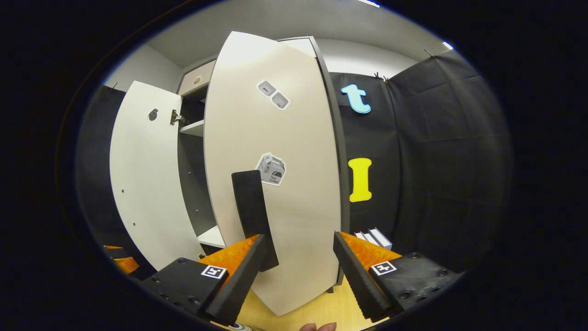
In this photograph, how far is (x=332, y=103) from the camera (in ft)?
0.981

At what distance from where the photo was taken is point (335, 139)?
0.987 ft

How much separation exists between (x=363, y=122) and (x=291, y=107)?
0.821 metres

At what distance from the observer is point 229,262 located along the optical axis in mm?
82

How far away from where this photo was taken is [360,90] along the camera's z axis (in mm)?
892

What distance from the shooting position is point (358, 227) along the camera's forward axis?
0.930 meters

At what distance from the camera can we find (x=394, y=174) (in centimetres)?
90.3

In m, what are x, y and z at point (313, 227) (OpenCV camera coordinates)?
(0.039, 0.144, 0.295)

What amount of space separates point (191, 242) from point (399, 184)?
1.270m

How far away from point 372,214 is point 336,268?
76.5 centimetres

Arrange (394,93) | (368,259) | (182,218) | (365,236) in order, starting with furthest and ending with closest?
(394,93)
(365,236)
(182,218)
(368,259)

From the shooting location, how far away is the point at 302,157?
287 mm

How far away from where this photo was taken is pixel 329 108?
0.983 ft

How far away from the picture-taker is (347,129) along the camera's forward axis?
91.1 centimetres

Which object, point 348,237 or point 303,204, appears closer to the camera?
point 348,237

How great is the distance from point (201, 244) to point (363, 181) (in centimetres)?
98.7

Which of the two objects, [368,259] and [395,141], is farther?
[395,141]

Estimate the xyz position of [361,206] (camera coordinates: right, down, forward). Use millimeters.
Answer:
(460, 296, 926)

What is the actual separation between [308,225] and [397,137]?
103.5cm

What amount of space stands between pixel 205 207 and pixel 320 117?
0.550 metres

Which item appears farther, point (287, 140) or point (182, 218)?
point (182, 218)

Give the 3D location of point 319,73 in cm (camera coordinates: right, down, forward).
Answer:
(6.0, -27.5, 29.7)

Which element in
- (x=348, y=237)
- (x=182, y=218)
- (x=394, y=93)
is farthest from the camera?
(x=394, y=93)
